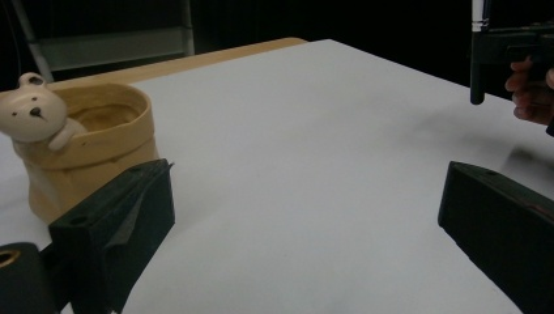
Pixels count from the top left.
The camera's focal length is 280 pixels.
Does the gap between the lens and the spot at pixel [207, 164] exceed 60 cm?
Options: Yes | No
No

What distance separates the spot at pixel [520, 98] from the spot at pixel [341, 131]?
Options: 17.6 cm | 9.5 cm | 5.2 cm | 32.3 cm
17.6 cm

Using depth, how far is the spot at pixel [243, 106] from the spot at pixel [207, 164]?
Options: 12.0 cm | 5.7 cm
12.0 cm

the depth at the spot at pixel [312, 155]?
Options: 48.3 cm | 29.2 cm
29.2 cm

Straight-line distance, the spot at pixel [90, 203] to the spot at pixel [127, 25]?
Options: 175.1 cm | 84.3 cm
175.1 cm

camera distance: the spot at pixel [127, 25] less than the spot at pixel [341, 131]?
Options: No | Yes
No

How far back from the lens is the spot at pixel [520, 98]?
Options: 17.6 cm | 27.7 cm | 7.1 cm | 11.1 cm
27.7 cm

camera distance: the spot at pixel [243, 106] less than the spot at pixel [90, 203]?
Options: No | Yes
No

